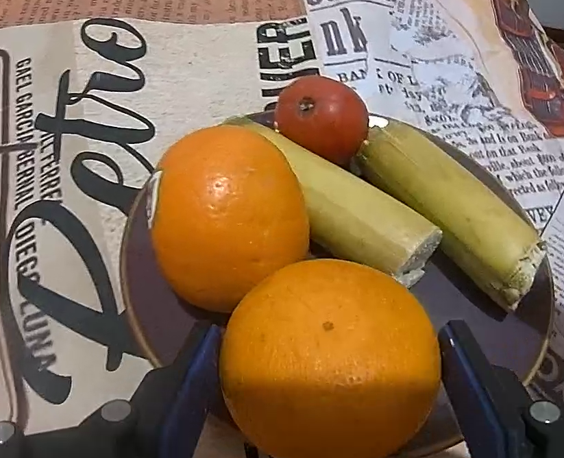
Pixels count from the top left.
Operator: Please report the distance between the lens and the spot at pixel 529,171. Give it in cm. Return JSON.
Robot: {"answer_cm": 23.2}
Operator: Judging by depth only, is the spot at pixel 393,156 nearer to the viewer than the spot at pixel 101,146? Return JSON.
Robot: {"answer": true}
Operator: Distance to the spot at pixel 11,317 exceeds distance to the spot at pixel 306,291 by how much? Give it in cm. Return JSON.
Robot: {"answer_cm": 5.2}
Operator: checking depth order, the spot at pixel 4,99 or the spot at pixel 523,234 nearer the camera? Return JSON.
Robot: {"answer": "spot at pixel 523,234"}
Operator: How far is the spot at pixel 306,291 to the spot at pixel 11,317? Give it in cm. Return JSON.
Robot: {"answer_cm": 14.3}
Operator: In three-dimensional space, how far apart are the spot at pixel 101,146 and the spot at pixel 529,171? Give it in cm. Return JSON.
Robot: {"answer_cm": 26.5}
